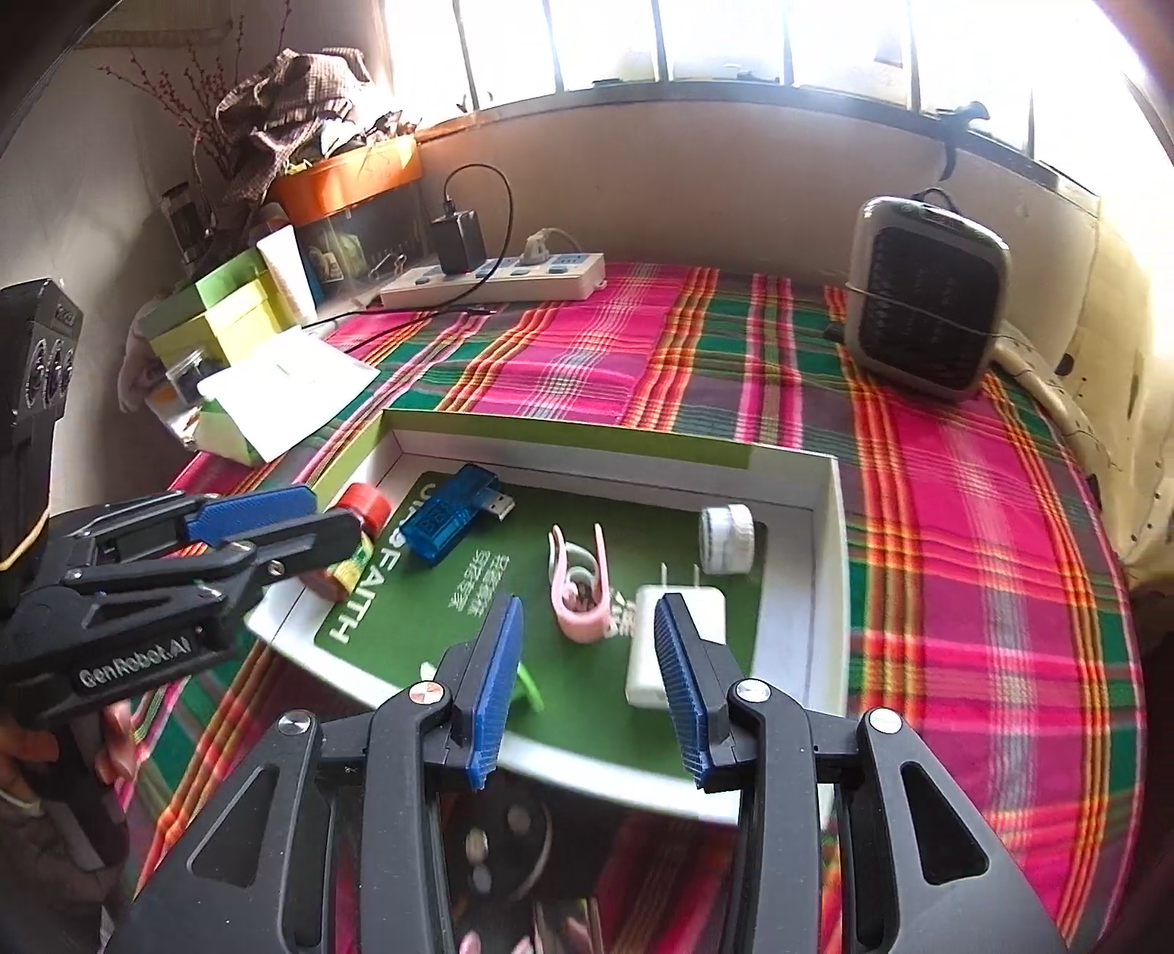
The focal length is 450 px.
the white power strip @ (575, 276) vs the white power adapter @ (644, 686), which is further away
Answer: The white power strip
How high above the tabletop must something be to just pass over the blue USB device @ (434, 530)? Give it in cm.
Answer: 1.7 cm
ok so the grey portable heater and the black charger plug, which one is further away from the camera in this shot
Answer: The black charger plug
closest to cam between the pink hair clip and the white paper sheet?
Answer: The pink hair clip
